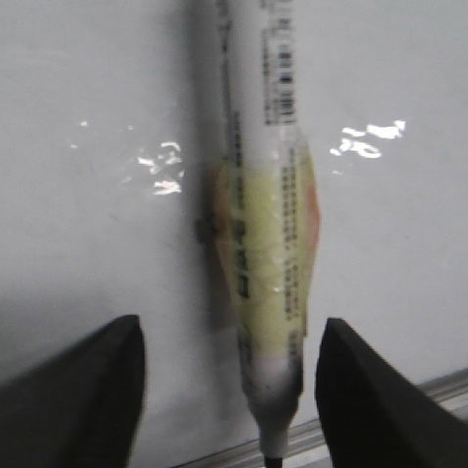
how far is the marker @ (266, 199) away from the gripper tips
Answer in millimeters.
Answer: 40
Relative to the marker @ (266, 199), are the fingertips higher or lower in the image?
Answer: lower
